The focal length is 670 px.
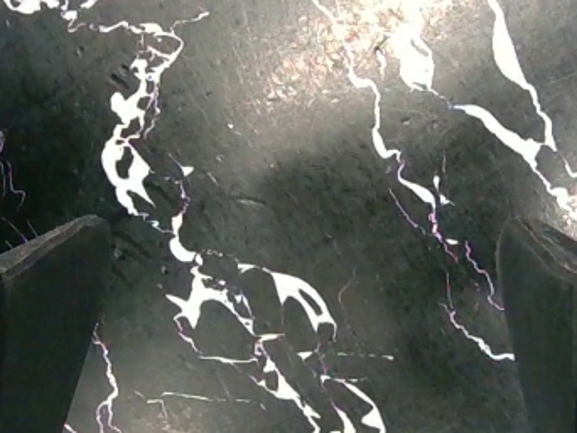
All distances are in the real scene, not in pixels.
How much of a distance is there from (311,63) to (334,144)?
1.07 inches

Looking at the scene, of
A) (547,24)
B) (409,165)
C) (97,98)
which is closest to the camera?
(547,24)

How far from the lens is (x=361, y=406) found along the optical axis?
23.3cm

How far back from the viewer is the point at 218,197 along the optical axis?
0.752 ft

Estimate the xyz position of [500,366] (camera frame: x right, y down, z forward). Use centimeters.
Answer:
(6.9, 4.9, 21.8)

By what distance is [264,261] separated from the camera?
0.23 metres

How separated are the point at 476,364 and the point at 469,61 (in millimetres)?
99

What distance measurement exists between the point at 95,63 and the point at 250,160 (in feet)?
0.21

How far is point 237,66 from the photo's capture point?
217 millimetres

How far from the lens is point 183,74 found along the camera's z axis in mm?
223

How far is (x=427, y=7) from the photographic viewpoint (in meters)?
0.20

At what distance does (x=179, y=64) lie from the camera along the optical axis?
0.22 m

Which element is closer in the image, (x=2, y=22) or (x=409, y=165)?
(x=409, y=165)

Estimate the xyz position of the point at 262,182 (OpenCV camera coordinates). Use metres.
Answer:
(-0.009, -0.012, 0.224)

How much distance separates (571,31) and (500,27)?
2.1 cm

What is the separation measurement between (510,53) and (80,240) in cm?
13.6

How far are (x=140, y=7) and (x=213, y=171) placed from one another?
0.197ft

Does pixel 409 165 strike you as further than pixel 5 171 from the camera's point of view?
No

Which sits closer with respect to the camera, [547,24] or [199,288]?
[547,24]

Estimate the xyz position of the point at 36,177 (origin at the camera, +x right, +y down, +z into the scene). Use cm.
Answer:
(-9.0, -1.4, 24.5)

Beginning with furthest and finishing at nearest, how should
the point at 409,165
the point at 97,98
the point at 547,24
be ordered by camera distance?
the point at 97,98, the point at 409,165, the point at 547,24

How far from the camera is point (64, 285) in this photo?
0.417 feet

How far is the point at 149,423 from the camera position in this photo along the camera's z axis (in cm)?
25.5
